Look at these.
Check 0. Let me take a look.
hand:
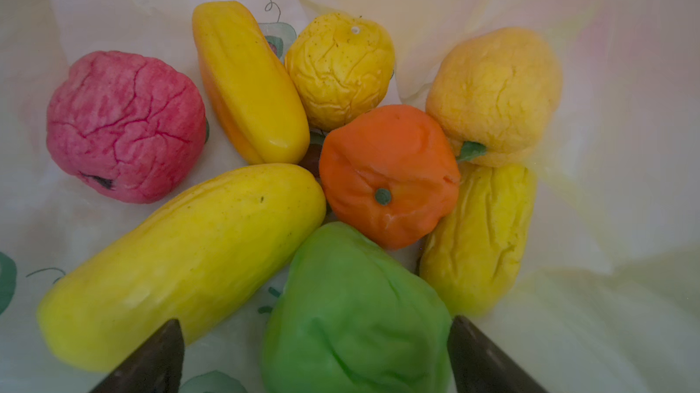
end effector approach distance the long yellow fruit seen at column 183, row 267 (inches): 0.8
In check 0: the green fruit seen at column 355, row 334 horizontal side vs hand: right
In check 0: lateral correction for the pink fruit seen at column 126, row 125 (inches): 3.2 to the left
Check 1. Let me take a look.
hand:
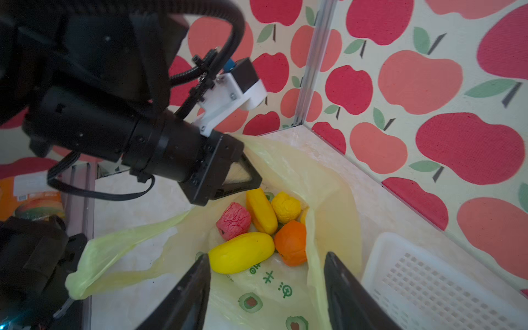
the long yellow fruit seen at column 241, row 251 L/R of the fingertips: left
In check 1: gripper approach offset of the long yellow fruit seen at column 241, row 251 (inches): 6.5
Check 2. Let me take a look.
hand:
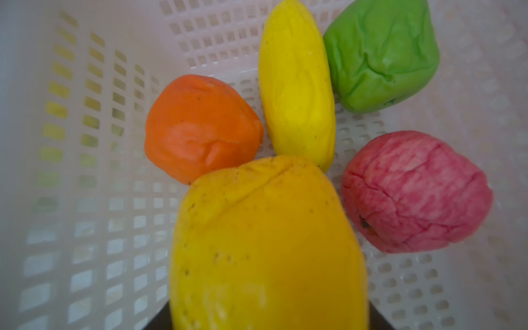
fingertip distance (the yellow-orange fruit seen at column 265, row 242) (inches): 1.9
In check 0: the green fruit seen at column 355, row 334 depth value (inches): 4.0
